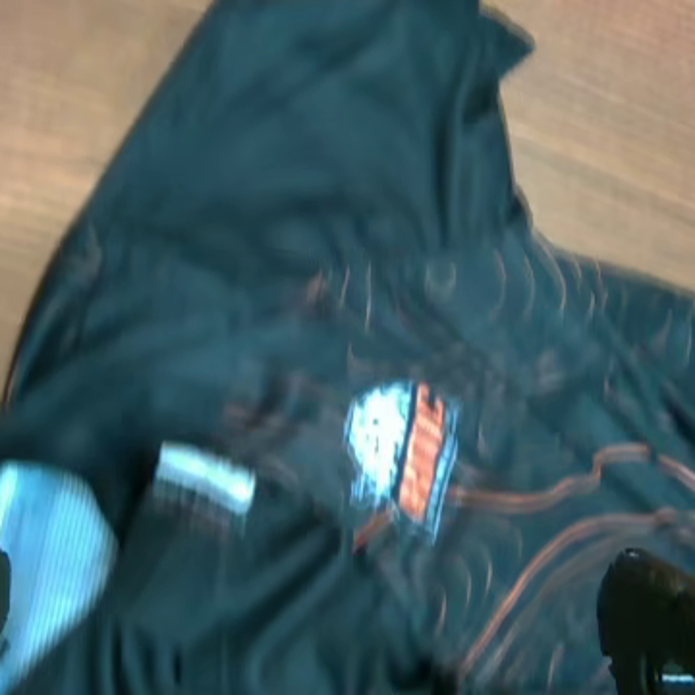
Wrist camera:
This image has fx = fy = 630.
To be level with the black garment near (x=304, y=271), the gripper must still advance 22 centimeters.
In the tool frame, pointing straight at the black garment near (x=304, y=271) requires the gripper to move down.
